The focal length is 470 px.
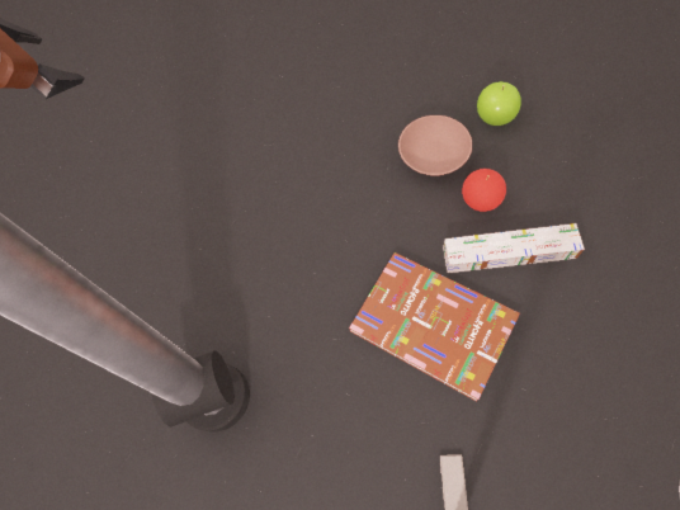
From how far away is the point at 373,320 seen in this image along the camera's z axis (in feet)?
2.40

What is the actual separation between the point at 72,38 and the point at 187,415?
95.4 cm

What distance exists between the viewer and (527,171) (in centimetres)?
82.7

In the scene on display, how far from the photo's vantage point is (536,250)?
72.7 centimetres

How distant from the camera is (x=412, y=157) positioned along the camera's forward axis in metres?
0.86

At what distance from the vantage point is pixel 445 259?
76.6 cm

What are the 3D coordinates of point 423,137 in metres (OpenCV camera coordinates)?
(0.153, -0.215, 0.873)

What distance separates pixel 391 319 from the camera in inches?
28.68

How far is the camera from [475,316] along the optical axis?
714 millimetres

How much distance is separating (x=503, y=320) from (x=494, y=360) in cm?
6.4

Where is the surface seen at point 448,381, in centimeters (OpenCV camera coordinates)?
(15.8, 18.3, 68.0)

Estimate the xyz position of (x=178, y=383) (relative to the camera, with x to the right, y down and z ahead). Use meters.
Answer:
(-0.189, 0.151, 0.555)

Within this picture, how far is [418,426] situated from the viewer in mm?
676

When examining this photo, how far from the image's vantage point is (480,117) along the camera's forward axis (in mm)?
886

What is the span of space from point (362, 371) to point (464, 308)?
184 mm

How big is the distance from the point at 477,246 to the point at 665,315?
29.2 cm
